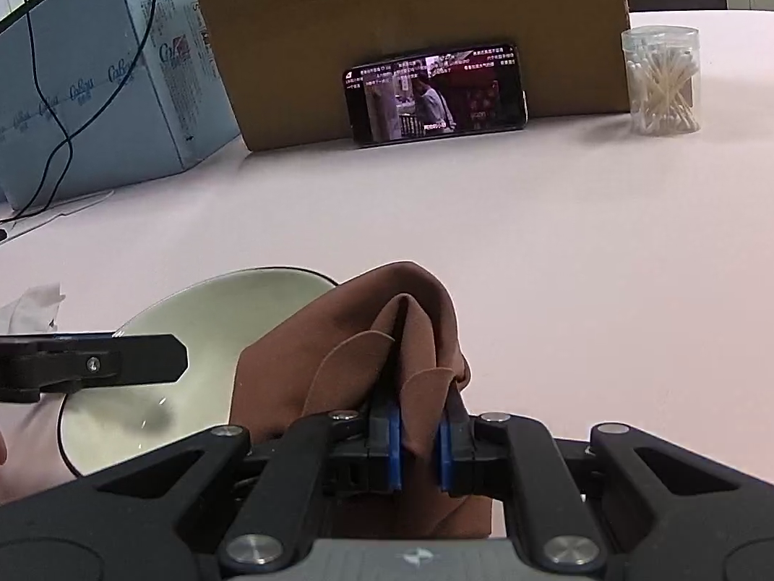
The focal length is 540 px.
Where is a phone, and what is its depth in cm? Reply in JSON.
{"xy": [454, 92], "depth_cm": 47.3}
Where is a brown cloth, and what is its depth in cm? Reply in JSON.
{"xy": [269, 396], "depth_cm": 13.6}
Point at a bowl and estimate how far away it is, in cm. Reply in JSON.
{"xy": [217, 317], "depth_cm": 22.3}
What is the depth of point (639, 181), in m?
0.336
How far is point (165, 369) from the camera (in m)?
0.199
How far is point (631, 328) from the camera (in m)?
0.222
